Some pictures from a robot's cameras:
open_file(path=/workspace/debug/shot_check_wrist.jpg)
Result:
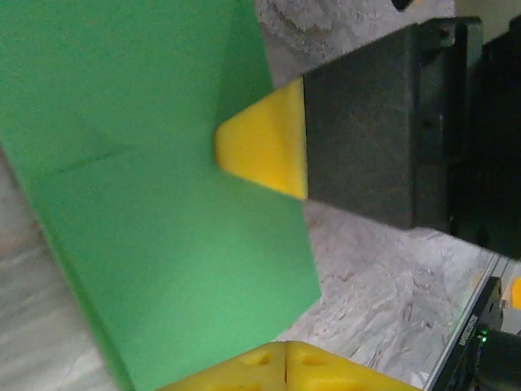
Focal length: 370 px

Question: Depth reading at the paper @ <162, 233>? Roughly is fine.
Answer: 5in

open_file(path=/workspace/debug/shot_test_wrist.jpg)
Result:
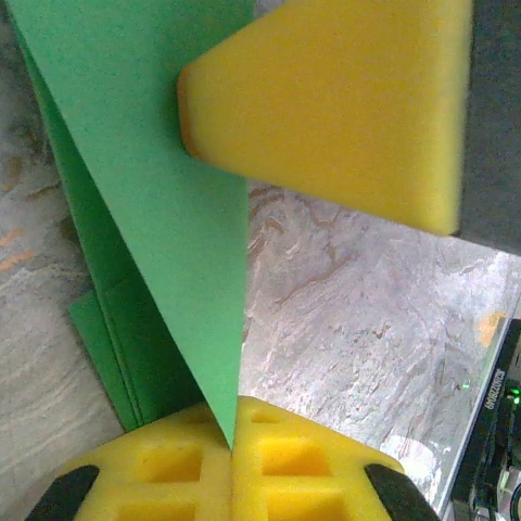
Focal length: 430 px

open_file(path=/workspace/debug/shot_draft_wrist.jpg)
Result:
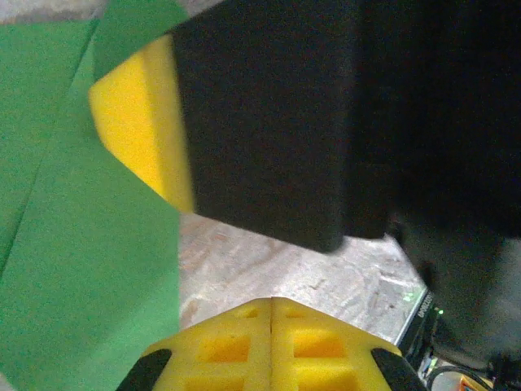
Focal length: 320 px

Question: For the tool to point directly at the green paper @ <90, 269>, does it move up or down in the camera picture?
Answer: up

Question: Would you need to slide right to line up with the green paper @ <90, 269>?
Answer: no

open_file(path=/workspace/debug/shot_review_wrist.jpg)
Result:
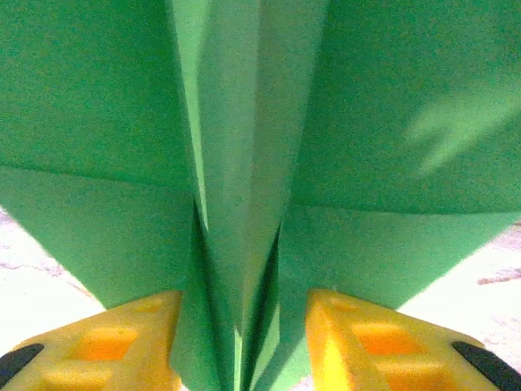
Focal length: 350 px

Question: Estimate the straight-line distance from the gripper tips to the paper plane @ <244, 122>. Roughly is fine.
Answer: 2in

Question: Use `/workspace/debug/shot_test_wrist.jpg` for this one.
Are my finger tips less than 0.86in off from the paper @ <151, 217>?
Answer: no

